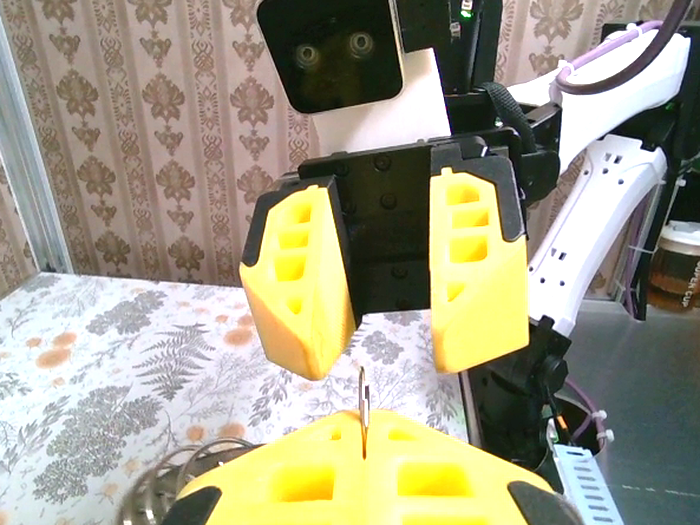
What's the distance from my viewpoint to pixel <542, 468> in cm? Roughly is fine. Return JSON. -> {"value_cm": 46}
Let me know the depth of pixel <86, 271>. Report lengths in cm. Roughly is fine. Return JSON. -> {"value_cm": 88}
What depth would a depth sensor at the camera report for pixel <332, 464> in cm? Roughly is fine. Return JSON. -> {"value_cm": 7}
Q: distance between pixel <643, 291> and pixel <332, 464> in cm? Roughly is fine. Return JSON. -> {"value_cm": 81}
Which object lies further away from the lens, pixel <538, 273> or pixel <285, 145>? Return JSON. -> {"value": "pixel <285, 145>"}
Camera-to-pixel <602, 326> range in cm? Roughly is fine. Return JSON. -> {"value_cm": 71}
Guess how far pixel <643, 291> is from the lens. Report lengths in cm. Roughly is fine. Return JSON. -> {"value_cm": 73}
